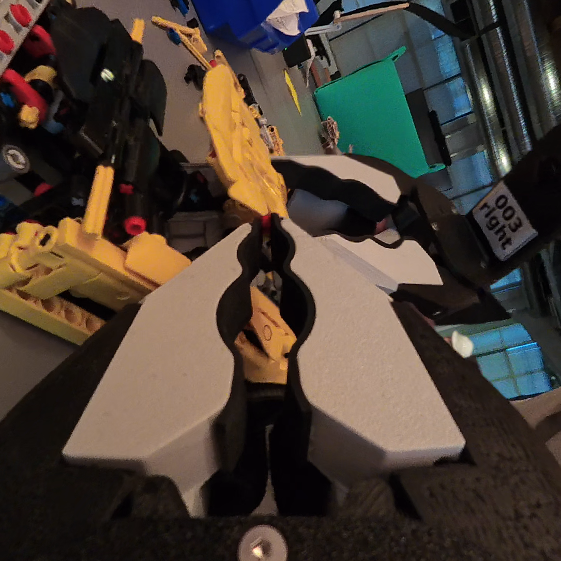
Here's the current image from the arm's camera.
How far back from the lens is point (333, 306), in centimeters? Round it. Around 10 cm
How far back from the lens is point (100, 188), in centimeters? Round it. Around 11 cm
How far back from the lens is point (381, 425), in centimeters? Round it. Around 7 cm
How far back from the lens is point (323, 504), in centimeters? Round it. Around 23 cm
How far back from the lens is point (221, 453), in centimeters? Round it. Around 7 cm
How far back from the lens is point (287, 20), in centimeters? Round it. Around 51 cm
